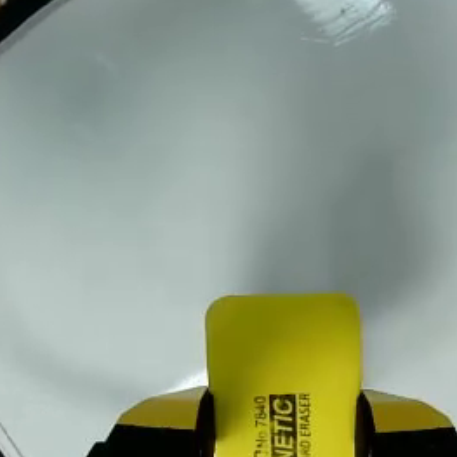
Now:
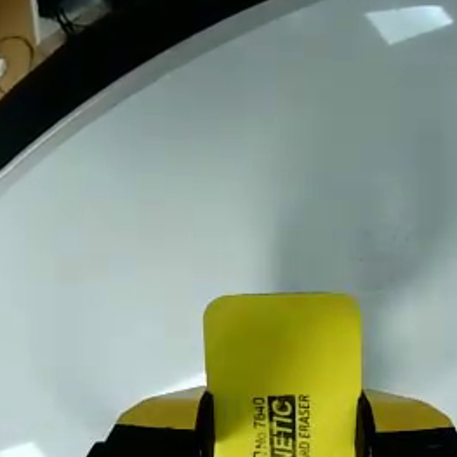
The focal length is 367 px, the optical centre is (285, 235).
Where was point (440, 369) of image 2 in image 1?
[440, 85]
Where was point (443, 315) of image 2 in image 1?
[427, 47]
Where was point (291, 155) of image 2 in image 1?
out of view
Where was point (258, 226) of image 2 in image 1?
out of view
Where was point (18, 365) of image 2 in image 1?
[28, 162]
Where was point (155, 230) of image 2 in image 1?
[187, 9]
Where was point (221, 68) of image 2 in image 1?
out of view
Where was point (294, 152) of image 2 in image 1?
out of view
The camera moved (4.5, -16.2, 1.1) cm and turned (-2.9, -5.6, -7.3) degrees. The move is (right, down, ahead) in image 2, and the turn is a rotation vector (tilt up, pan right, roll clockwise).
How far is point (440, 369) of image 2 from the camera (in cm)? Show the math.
Match in image 1: (440, 85)
Lens distortion: too large to triangulate
Depth ≈ 17.6 cm
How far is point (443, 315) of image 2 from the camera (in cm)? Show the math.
Match in image 1: (427, 47)
Lens distortion: too large to triangulate
Depth ≈ 17.8 cm
